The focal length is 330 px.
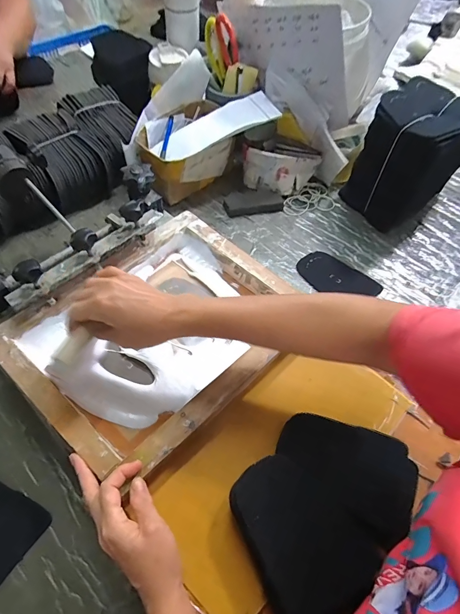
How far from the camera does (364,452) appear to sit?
36.2 centimetres

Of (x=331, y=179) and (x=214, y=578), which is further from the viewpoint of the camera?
(x=331, y=179)

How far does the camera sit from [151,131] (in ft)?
2.334

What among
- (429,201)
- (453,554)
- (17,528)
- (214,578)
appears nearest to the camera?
(453,554)

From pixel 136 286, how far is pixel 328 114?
0.546 m

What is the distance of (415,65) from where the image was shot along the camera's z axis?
1032 millimetres

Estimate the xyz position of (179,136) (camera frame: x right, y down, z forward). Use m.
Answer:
(-0.110, -0.320, 0.738)

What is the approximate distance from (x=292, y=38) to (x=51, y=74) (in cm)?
64.4

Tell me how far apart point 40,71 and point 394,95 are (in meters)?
0.840

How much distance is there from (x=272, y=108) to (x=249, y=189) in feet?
0.447

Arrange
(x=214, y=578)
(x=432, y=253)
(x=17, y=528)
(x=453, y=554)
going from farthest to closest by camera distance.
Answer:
(x=432, y=253) → (x=17, y=528) → (x=214, y=578) → (x=453, y=554)

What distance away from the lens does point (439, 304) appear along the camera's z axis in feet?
1.929

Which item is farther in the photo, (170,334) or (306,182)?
(306,182)

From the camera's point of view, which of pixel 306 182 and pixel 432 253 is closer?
pixel 432 253

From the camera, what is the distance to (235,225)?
2.230 ft

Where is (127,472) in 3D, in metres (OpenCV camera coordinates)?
(-0.107, 0.173, 0.302)

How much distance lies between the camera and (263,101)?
2.338 feet

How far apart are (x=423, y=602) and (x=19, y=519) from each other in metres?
0.406

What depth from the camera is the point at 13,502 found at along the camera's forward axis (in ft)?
1.118

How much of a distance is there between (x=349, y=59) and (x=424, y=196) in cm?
29.5

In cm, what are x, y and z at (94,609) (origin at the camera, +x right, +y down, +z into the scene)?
(-14.6, 32.4, 28.4)

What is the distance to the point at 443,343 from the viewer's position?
0.273m

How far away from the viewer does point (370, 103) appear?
2.689ft
